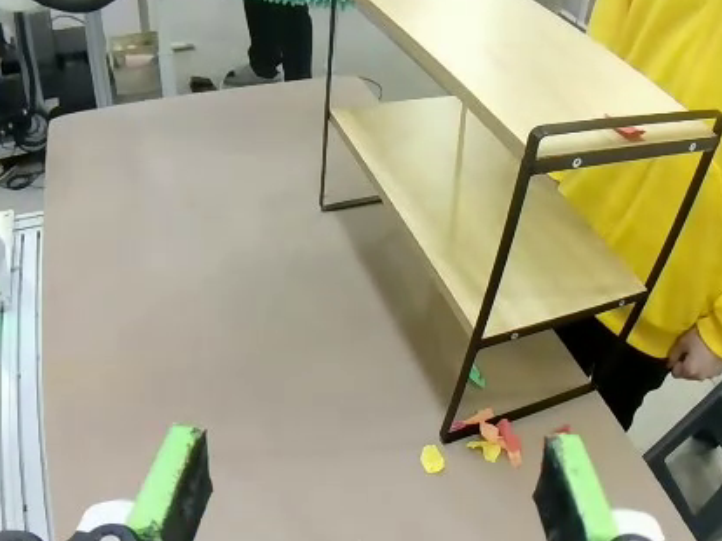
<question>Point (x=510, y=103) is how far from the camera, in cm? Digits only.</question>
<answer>40.4</answer>
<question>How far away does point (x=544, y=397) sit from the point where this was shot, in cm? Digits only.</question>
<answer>62.6</answer>
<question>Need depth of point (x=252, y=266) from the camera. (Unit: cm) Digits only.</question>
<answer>79.6</answer>
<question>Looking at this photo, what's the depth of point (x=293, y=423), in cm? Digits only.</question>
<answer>62.3</answer>
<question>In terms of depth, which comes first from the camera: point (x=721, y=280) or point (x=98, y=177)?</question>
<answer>point (x=721, y=280)</answer>
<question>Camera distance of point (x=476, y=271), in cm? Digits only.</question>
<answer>53.3</answer>
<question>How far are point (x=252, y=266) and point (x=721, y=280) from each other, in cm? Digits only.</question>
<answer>55.2</answer>
